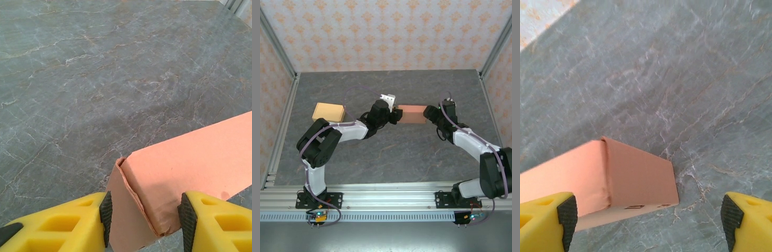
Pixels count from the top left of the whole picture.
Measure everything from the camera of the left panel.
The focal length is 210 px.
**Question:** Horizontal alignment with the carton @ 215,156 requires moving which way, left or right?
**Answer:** right

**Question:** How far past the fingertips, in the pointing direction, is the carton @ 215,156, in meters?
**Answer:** 0.030

